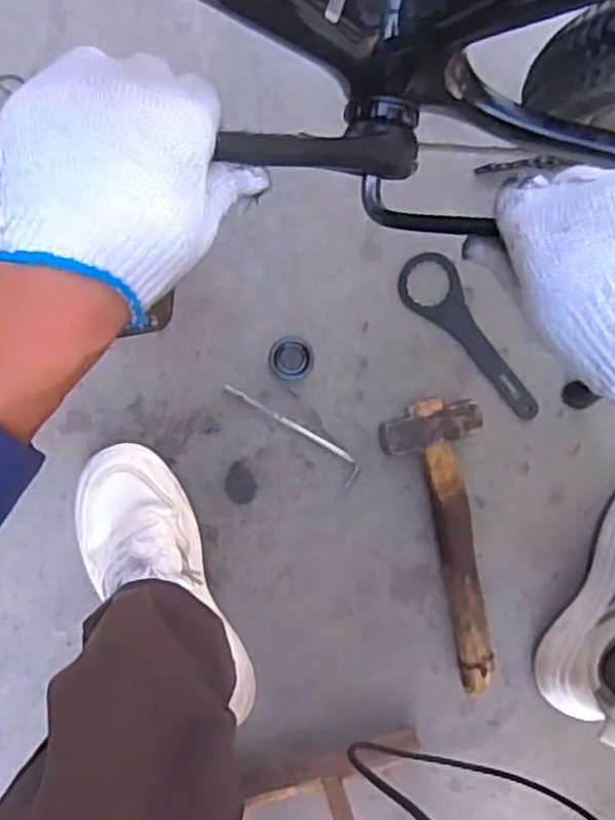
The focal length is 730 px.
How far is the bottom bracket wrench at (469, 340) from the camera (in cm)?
73.1
